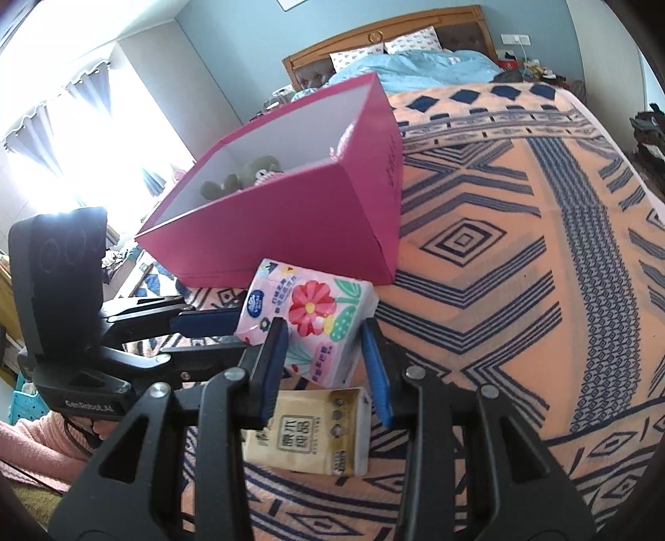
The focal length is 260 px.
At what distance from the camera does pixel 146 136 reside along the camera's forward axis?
1.97 metres

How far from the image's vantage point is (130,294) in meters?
0.43

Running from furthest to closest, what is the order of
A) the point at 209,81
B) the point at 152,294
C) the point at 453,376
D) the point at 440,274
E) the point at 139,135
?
the point at 209,81 → the point at 139,135 → the point at 152,294 → the point at 440,274 → the point at 453,376

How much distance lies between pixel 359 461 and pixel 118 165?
9.386 feet

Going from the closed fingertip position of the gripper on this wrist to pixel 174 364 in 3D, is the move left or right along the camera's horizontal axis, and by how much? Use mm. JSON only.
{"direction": "left", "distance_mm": 75}

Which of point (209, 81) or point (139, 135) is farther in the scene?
point (209, 81)

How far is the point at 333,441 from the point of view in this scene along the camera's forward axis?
0.363ft

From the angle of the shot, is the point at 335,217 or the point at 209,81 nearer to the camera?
the point at 335,217

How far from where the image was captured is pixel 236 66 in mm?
2069

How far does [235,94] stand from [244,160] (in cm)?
276.0

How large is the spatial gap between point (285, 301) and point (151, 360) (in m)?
0.08

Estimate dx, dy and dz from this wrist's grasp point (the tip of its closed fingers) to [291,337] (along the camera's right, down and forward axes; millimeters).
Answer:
(-16, 2, -5)

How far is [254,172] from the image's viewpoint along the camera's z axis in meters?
0.33

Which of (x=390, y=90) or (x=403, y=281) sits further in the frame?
(x=390, y=90)

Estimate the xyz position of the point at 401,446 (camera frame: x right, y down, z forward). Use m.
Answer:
(0.045, 0.105, 0.113)

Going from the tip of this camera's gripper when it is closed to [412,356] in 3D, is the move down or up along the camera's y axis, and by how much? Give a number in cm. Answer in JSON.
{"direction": "down", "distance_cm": 2.4}

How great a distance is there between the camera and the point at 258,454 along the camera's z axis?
0.12 metres

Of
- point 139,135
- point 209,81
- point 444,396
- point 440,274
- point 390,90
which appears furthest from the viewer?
point 209,81

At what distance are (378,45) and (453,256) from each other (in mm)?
2030

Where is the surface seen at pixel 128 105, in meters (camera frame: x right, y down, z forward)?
(-2.017, -1.617, 1.699)

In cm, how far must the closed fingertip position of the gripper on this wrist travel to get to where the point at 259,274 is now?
5.3

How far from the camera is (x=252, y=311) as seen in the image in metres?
0.14

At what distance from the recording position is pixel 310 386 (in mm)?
165

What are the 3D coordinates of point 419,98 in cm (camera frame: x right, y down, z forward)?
(18.3, -30.6, 38.4)

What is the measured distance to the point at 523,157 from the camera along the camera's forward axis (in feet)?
0.65

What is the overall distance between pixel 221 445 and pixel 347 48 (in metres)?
2.29

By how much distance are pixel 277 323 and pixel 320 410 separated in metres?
0.06
